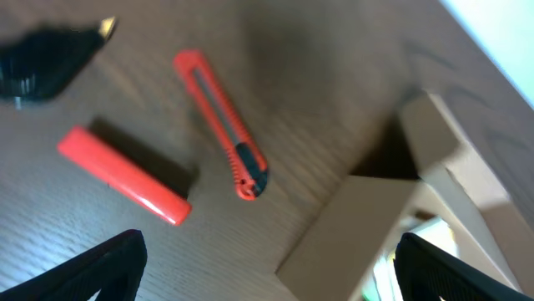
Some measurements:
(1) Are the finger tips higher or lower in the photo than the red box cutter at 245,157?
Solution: Lower.
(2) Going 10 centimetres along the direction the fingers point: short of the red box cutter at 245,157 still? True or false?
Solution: True.
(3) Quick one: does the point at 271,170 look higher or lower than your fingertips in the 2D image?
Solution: Higher.
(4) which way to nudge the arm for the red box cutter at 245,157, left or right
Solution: Left.
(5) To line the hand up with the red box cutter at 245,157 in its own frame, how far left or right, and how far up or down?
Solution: 2.2 centimetres left; 4.5 centimetres down.
